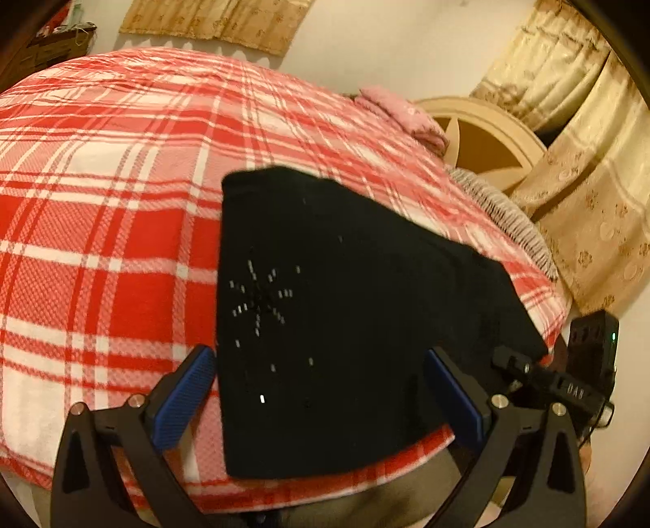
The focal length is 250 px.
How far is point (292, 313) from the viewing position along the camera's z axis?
0.368 ft

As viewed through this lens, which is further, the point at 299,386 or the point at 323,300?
the point at 323,300

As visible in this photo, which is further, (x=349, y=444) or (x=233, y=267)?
(x=233, y=267)

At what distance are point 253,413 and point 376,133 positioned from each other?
737mm

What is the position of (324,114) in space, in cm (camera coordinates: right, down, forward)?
(1.5, -34.9, 45.5)

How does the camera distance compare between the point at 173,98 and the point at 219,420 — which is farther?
the point at 173,98

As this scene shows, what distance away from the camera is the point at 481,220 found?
1.721 ft

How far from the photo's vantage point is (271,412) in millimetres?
90

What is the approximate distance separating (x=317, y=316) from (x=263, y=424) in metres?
0.055

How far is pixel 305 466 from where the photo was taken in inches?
3.15

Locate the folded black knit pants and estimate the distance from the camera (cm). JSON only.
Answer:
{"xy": [325, 309], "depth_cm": 11.8}

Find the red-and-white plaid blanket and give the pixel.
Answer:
(101, 243)

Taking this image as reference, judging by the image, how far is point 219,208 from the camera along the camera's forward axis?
143 millimetres

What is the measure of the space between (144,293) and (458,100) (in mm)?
1914

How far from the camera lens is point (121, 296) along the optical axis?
8.9 centimetres

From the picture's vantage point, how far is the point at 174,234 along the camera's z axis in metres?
0.118

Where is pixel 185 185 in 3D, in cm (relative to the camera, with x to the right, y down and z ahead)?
(-8.5, -5.9, 13.5)

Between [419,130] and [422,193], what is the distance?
1018mm

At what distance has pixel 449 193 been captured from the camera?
553 millimetres
